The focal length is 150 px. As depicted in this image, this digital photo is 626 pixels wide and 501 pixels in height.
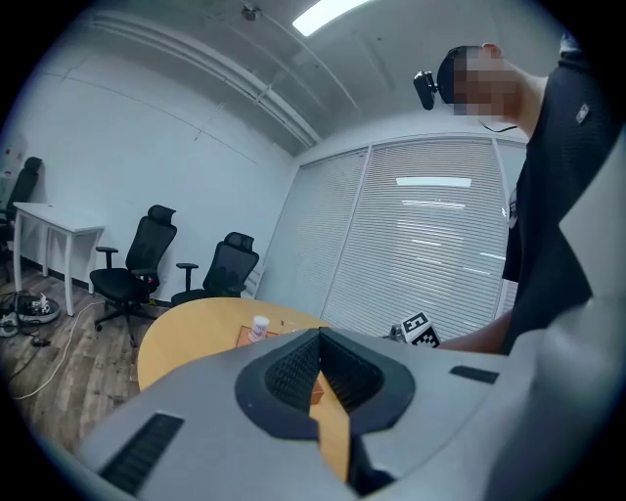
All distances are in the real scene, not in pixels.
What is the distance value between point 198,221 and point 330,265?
1.581m

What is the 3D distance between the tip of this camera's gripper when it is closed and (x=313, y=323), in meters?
0.895

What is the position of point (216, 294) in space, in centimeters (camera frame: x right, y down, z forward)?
(-102.4, 45.0, 137.1)

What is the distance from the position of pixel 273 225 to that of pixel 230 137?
1.333m

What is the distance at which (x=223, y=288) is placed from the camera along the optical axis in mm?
1386

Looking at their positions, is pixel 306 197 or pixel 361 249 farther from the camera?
pixel 306 197

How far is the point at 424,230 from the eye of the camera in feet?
2.675

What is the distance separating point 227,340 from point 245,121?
2461 millimetres

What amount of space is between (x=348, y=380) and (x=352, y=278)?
103.8 centimetres

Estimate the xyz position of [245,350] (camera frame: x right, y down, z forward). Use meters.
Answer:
(-0.036, 0.052, 0.065)

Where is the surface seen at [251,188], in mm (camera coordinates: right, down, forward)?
(-837, -862, 1836)

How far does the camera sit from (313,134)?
1704 millimetres

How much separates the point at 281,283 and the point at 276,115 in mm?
2090

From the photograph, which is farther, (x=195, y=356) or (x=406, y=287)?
(x=406, y=287)

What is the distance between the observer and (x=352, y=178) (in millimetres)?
1299

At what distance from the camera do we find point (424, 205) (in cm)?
84.0

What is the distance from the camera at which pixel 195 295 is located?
1182mm

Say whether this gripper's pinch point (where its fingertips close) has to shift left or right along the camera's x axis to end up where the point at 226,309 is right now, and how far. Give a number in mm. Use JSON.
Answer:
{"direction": "left", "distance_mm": 458}

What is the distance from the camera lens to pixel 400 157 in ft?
3.364

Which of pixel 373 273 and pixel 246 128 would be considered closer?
pixel 373 273

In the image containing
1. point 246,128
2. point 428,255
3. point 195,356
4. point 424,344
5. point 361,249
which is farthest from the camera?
point 246,128

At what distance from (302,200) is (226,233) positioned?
3.461 ft

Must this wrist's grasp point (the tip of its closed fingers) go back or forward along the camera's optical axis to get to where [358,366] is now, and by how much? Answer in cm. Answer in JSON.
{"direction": "back", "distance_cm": 4.7}

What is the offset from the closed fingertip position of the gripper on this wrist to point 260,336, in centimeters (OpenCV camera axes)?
(-17.4, 21.3, 30.4)

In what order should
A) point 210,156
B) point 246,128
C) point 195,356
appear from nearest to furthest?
point 195,356
point 210,156
point 246,128

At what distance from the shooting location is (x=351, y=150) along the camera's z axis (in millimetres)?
1372

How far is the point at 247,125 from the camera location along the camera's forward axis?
158.5cm
